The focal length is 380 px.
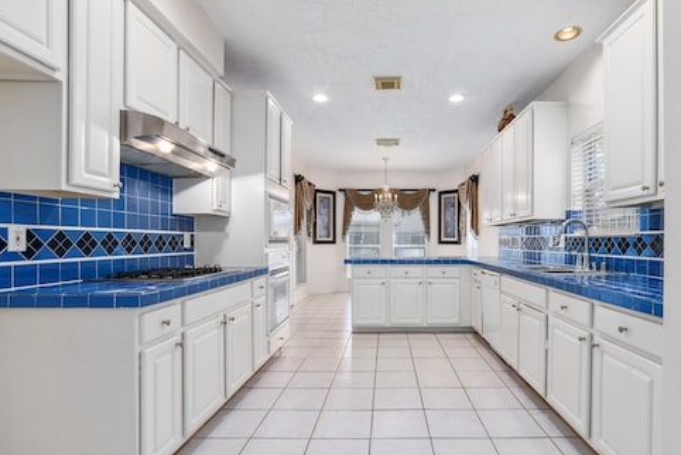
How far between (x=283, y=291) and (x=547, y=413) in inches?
94.1

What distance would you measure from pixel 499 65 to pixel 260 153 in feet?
7.19

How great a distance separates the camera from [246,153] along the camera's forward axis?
322 cm

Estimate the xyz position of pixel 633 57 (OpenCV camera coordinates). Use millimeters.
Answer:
(1486, -860, 1792)

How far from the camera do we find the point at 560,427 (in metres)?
2.08

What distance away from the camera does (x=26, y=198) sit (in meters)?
1.90

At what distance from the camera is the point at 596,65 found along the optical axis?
2751 mm

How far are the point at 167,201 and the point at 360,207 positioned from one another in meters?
5.27

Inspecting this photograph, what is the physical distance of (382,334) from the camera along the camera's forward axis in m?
4.51

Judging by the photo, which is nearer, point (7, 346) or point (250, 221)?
point (7, 346)

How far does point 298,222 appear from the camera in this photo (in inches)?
270

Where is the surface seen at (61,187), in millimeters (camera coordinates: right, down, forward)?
(-1132, -160, 1694)

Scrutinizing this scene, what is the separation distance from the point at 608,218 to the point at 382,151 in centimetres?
425

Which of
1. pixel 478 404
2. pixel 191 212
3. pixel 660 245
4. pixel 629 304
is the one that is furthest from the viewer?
pixel 191 212

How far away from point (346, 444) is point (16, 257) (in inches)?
71.3

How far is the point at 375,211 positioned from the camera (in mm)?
8093

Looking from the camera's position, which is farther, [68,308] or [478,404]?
[478,404]

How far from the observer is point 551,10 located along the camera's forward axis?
8.01 feet

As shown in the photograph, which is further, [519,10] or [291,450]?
[519,10]

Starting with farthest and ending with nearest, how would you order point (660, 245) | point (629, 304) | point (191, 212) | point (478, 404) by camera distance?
point (191, 212), point (478, 404), point (660, 245), point (629, 304)

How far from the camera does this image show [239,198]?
320cm

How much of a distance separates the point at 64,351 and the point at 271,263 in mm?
1778

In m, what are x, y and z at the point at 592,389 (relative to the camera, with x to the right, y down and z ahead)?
(1.25, 0.80, 1.71)
